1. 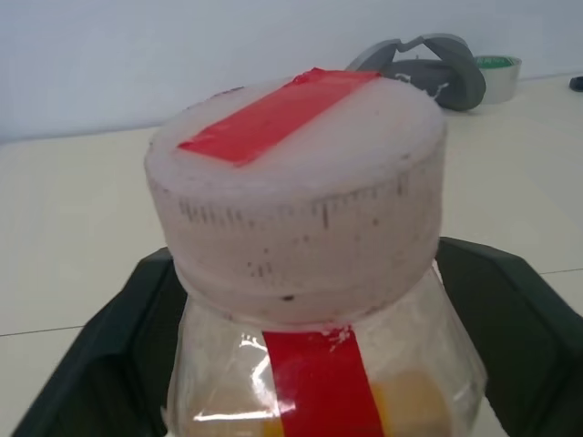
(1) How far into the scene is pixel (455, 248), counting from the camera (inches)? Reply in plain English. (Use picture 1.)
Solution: Maybe 3.4 inches.
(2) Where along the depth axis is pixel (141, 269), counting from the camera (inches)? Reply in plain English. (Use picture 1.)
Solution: It's roughly 2.9 inches from the lens.
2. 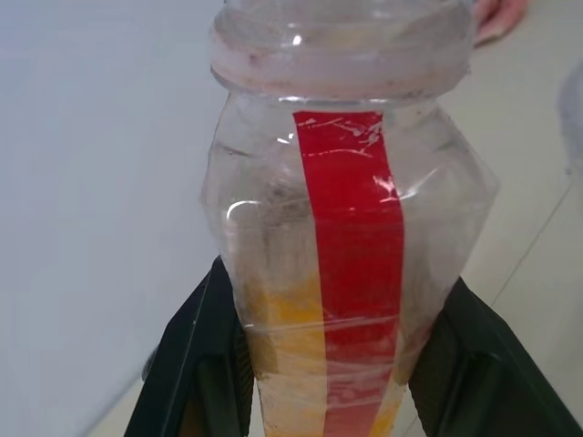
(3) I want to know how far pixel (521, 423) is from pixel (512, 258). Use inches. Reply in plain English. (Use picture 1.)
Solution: About 1.3 inches.
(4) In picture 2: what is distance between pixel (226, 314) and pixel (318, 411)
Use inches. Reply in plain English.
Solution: ~1.2 inches
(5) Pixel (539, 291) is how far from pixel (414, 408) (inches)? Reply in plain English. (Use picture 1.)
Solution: Best guess: 1.3 inches.
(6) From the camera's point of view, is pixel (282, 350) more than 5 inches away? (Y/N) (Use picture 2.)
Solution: N
